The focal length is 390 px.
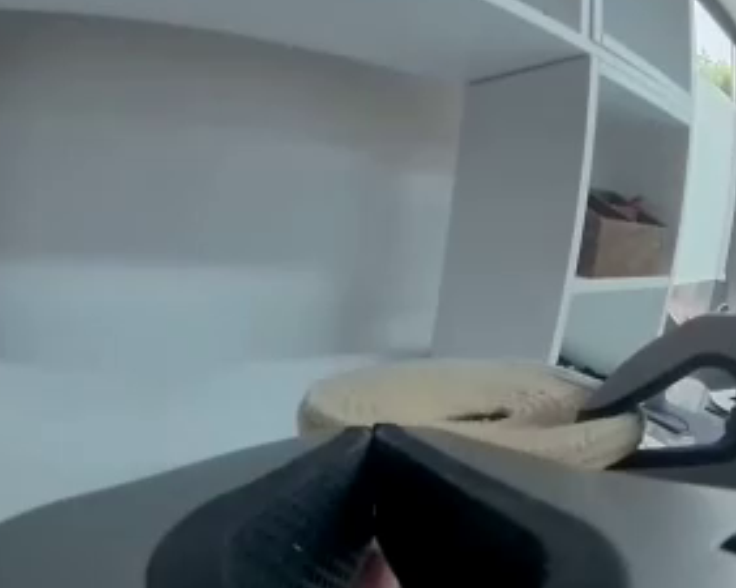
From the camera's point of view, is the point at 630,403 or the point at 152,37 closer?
the point at 630,403

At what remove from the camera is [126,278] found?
0.511 meters

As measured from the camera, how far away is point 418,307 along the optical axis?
0.740 metres

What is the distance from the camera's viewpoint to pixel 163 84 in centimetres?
45.0

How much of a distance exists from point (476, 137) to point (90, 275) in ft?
1.911

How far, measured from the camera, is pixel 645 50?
489 mm

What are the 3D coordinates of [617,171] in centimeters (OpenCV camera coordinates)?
(40.8, -19.2, 55.5)

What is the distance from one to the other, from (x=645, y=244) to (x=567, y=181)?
18.2 cm

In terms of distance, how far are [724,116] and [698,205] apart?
2.433ft

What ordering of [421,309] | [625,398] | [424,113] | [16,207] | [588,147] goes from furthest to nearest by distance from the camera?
[421,309] → [424,113] → [16,207] → [588,147] → [625,398]

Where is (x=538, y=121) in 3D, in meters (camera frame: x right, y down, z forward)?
(0.204, -0.201, 0.415)

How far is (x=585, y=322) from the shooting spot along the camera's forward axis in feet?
2.113

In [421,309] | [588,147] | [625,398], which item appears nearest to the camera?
[625,398]

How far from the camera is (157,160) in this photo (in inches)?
18.91

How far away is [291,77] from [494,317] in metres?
0.447

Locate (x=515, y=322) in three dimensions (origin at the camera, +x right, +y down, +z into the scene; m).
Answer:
(0.181, 0.038, 0.469)

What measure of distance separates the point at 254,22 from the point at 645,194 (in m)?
0.603

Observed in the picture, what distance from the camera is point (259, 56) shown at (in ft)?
1.602

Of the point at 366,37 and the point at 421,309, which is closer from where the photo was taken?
the point at 366,37

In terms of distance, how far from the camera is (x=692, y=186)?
1.848 m

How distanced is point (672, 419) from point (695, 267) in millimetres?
2353

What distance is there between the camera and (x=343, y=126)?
575 millimetres

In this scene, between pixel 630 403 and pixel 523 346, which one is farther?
pixel 523 346
